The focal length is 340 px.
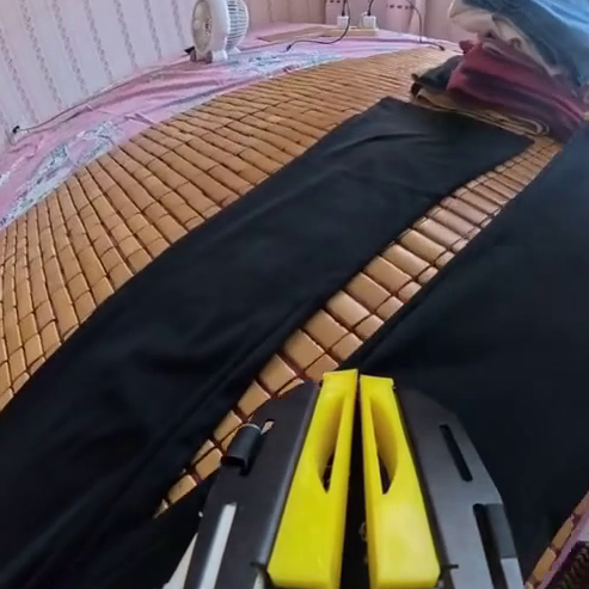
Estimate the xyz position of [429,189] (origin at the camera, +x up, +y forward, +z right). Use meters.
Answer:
(0.132, 0.377, 0.154)

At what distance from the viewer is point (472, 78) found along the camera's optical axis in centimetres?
48.7

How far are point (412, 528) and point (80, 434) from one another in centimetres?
28.4

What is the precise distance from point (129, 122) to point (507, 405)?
0.971m

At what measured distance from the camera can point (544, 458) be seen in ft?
0.522

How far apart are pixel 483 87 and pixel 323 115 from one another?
28.5cm

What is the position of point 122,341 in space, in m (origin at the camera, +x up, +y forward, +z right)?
(-0.036, 0.298, -0.163)

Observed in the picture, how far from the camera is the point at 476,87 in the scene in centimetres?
49.1

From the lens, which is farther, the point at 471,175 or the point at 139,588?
the point at 471,175

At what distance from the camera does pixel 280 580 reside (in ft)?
0.164

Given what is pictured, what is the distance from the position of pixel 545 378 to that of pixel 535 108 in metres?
0.520

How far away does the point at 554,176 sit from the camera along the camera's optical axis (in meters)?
0.362

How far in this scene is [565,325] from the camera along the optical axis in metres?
0.221

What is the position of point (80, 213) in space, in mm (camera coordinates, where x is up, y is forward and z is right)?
(145, 499, -349)

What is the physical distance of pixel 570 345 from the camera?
20.8 centimetres

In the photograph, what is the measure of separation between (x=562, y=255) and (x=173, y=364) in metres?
0.383

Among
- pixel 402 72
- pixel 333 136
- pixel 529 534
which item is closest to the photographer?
pixel 529 534

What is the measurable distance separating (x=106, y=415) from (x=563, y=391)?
36.2 cm

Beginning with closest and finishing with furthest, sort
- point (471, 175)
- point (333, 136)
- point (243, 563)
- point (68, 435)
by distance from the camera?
1. point (243, 563)
2. point (68, 435)
3. point (471, 175)
4. point (333, 136)

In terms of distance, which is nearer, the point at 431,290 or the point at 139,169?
the point at 431,290

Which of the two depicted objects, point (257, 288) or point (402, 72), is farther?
point (402, 72)

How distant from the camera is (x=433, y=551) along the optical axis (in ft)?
0.165

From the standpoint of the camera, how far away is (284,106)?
2.044 ft
